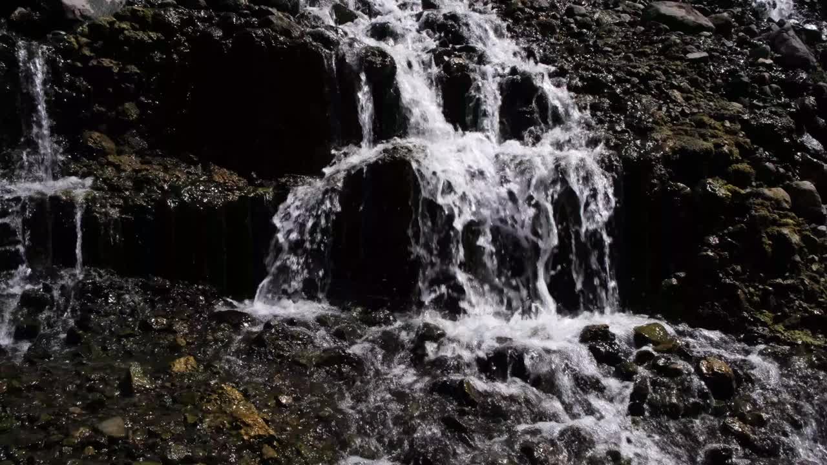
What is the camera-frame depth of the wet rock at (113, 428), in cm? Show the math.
Opposite edges: (96, 426), (125, 426)
Actual size across the view ~ 22.9 cm
Apparent size = 125 - 96 = 29 px
Focal length ~ 640 px
Distance from the camera = focal length * actual size / apparent size = 640 * 22.9 / 29 = 505.4 cm
